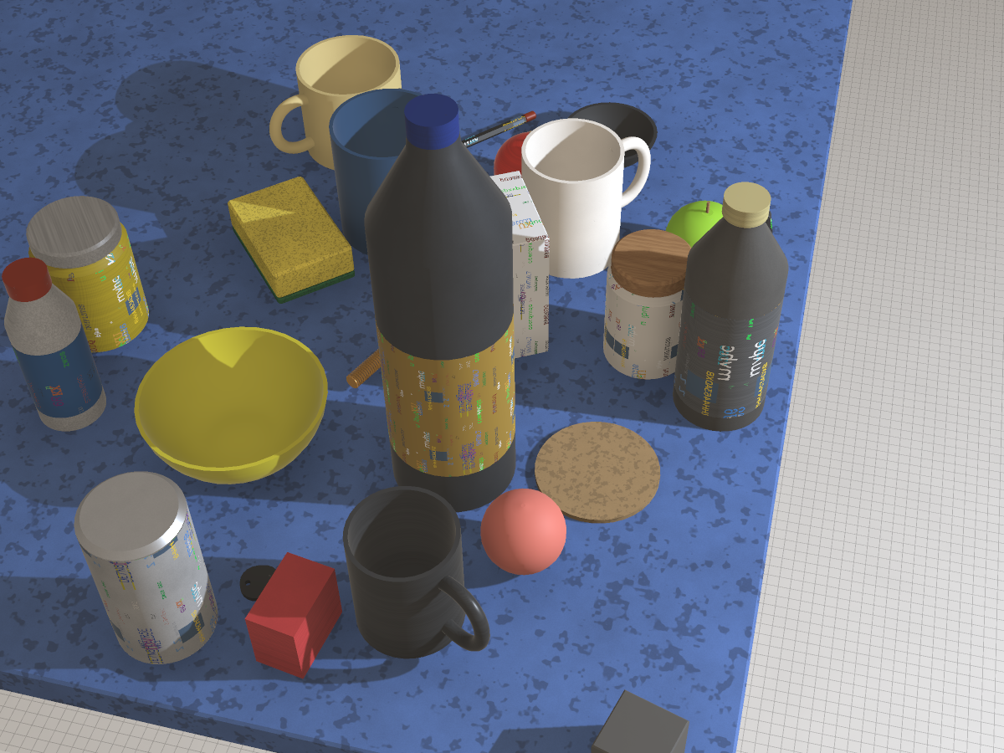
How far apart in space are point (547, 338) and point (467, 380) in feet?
0.650

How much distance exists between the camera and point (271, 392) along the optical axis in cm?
105.6

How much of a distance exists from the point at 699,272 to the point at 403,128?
0.338m

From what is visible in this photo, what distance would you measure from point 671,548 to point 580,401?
14.5cm

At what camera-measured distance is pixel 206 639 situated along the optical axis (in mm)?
919

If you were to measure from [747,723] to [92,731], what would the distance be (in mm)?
774

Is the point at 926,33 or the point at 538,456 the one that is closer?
the point at 538,456

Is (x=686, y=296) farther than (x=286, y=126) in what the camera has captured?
No

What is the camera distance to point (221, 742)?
5.516 ft

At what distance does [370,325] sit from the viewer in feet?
3.662

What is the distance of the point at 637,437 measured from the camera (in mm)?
1030

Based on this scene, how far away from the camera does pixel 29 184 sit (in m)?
1.237

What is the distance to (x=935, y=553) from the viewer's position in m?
1.845

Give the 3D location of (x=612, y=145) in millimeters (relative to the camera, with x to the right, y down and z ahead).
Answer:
(86, -181, 1121)

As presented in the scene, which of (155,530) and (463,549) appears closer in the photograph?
(155,530)

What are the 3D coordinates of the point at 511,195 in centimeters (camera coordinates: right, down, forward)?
(0.7, -13.1, 103.8)

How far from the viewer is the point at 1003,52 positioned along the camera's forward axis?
2.574m
